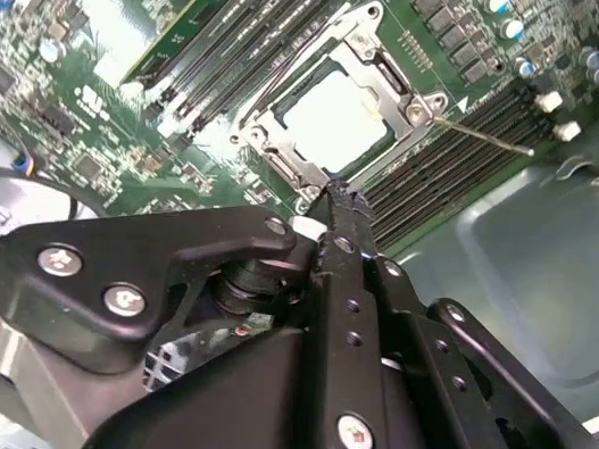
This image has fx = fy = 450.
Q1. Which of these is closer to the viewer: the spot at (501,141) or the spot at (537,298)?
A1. spot at (537,298)

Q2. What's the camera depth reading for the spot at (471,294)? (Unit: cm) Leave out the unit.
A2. 21.8

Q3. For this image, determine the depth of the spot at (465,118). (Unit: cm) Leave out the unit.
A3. 23.6

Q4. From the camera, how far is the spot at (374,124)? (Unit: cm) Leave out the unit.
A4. 23.3

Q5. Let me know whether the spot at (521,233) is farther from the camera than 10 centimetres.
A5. yes

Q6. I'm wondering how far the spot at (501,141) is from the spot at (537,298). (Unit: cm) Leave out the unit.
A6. 9.1

